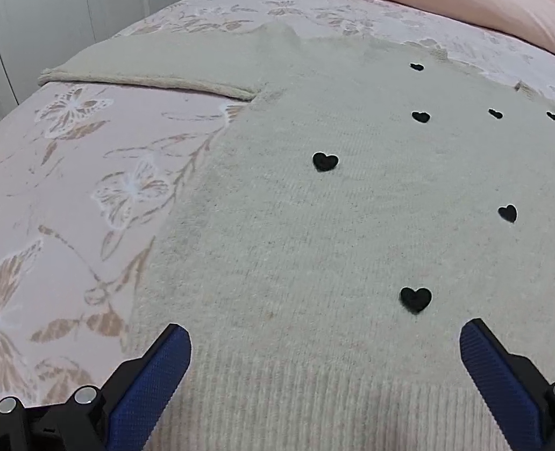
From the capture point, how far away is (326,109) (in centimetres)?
30.7

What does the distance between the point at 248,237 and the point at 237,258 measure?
0.017 metres

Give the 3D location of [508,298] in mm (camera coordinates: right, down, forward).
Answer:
(154, 50, 181)

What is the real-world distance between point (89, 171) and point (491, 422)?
0.352 m

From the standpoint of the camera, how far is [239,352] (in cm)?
16.7

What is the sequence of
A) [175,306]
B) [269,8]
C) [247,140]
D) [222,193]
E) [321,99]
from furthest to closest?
[269,8] > [321,99] > [247,140] > [222,193] > [175,306]

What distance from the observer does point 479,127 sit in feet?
1.001

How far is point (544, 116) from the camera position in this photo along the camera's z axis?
13.65 inches

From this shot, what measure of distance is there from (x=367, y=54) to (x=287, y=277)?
345 millimetres

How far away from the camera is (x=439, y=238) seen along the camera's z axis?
0.213m

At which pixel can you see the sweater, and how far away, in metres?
(367, 231), 0.216 metres

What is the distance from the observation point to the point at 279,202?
0.758 feet

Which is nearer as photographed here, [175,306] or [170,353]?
[170,353]

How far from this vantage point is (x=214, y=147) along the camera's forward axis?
259 millimetres

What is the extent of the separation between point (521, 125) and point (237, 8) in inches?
21.03

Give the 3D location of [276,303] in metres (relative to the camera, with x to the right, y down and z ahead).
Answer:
(-0.001, 0.044, 0.185)

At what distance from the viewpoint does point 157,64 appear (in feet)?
1.238

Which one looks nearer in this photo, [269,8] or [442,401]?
[442,401]

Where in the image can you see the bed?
(28, 221)
